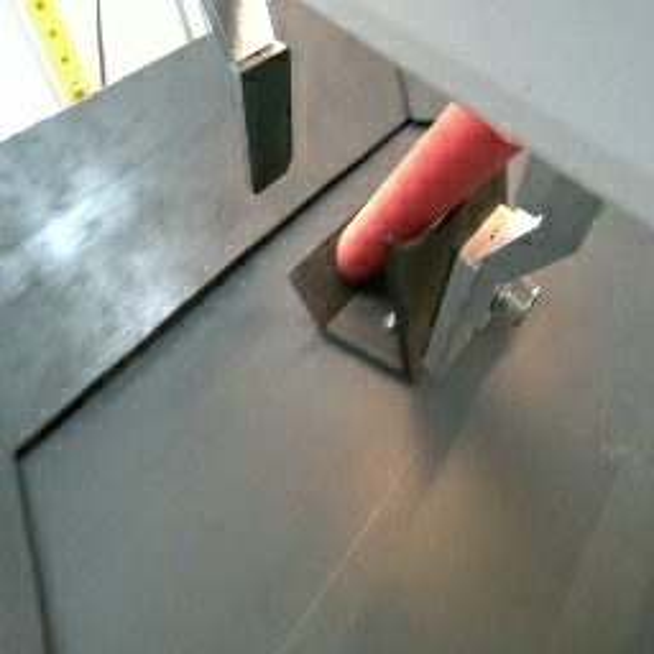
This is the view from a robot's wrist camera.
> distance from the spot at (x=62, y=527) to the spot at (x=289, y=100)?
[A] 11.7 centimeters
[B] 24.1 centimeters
B
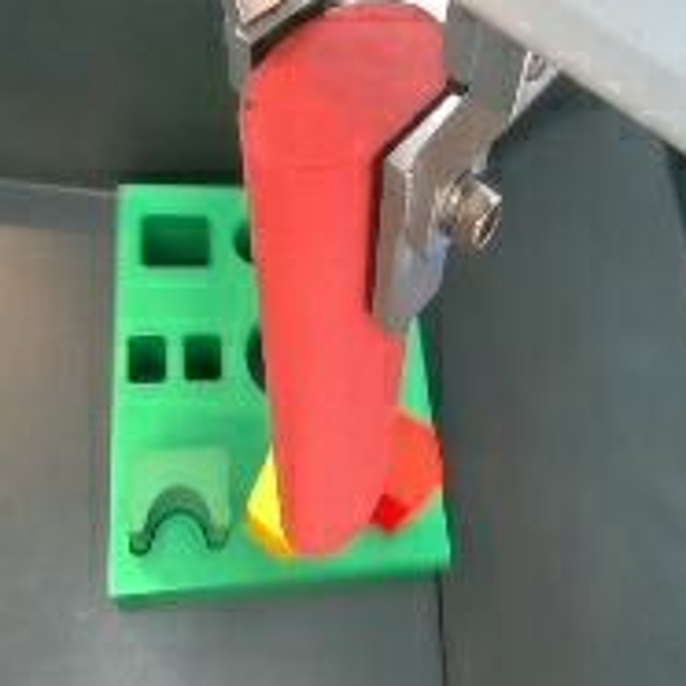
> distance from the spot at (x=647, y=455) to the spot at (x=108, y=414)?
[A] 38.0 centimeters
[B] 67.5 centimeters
A
